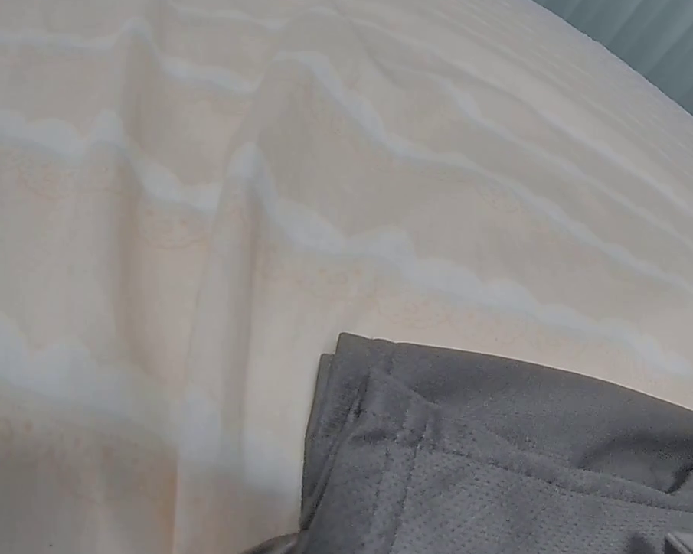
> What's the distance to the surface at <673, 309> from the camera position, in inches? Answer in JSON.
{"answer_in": 7.1}
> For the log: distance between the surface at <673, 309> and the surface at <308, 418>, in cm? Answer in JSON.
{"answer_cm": 21.7}
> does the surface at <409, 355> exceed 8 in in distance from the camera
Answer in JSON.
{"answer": false}
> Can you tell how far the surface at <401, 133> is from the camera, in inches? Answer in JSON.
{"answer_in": 7.6}
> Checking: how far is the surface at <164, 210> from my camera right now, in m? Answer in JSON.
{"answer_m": 0.129}
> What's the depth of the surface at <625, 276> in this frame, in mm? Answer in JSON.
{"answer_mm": 183}
